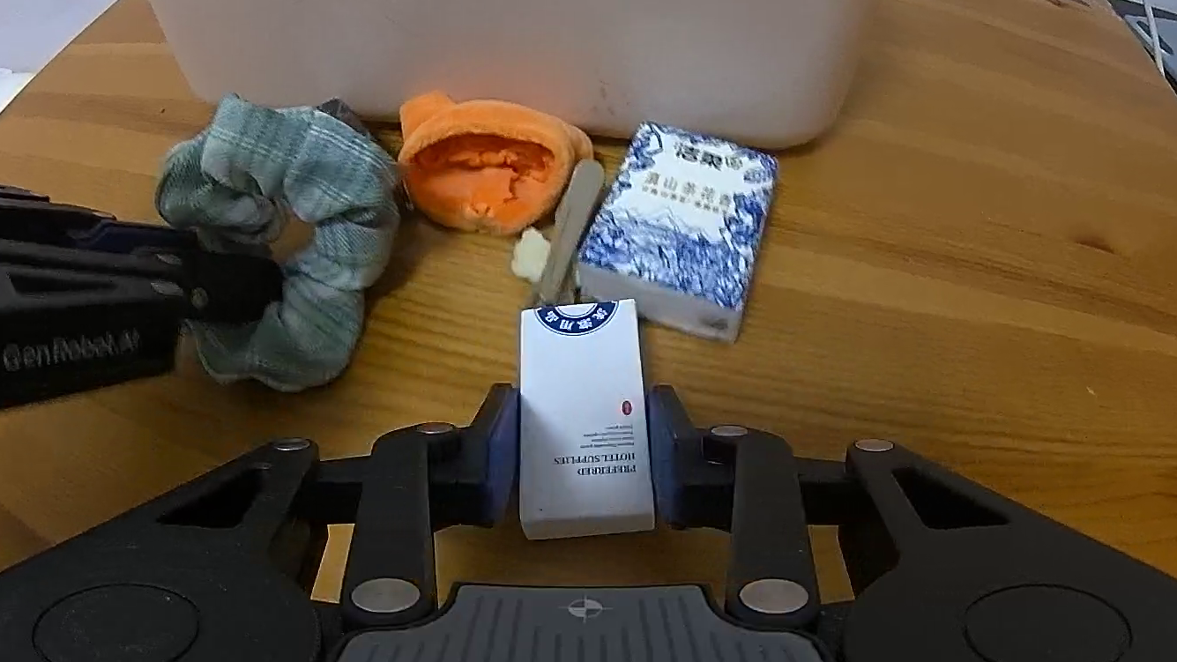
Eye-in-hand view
Query: Suppose I flip the picture like a mirror. Where does the green scrunchie seen at column 257, row 168 land relative to the blue-patterned tissue pack seen at column 678, row 227: right or left?
Result: Right
Query: Sweeping your eyes across this photo in one direction, from which side, left or right, should you start so that the blue-patterned tissue pack seen at column 678, row 227 is seen before the green scrunchie seen at column 257, row 168?
Result: Right
